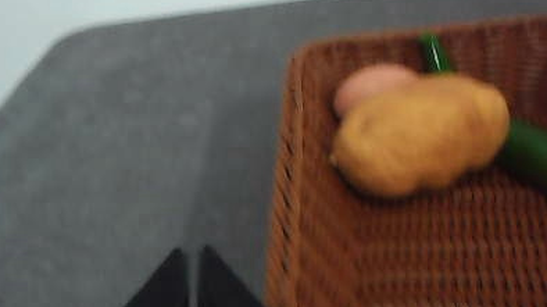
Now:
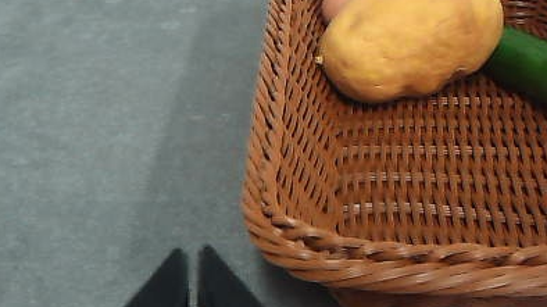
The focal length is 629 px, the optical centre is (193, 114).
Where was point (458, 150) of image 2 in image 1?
[475, 246]
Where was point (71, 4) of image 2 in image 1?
[92, 101]
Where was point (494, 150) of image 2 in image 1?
[510, 245]
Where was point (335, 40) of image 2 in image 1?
[347, 141]
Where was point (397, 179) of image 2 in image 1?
[416, 278]
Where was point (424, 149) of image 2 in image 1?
[441, 245]
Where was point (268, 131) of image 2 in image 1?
[285, 241]
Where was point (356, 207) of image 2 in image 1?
out of view
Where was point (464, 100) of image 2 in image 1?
[478, 193]
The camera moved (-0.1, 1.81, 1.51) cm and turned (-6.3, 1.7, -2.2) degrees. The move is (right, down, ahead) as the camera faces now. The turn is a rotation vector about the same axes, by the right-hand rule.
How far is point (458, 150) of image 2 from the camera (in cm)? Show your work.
Same point in image 1: (475, 246)
Lens distortion: small
Without the rotation = (475, 246) rotated by (6.3, -1.7, 2.2) degrees = (444, 184)
Disparity in y = 184 - 150 = 34 px
Pixels from centre = 184 - 114 = 70 px
Depth = (focal length · move down - pixels from centre · move ahead) / disparity = (629 · 1.81 - 70 · 1.51) / 34 = (1138.49 - 105.7) / 34 = 1032.79 / 34 = 30.4 cm
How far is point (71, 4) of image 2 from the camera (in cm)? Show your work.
Same point in image 1: (92, 101)
Lens distortion: small
Without the rotation = (92, 101) rotated by (6.3, -1.7, 2.2) degrees = (74, 27)
Disparity in y = 27 - 4 = 23 px
Pixels from centre = 27 - 114 = -87 px
Depth = (focal length · move down - pixels from centre · move ahead) / disparity = (629 · 1.81 - (-87) · 1.51) / 23 = (1138.49 - (-131.37)) / 23 = 1269.86 / 23 = 55.2 cm
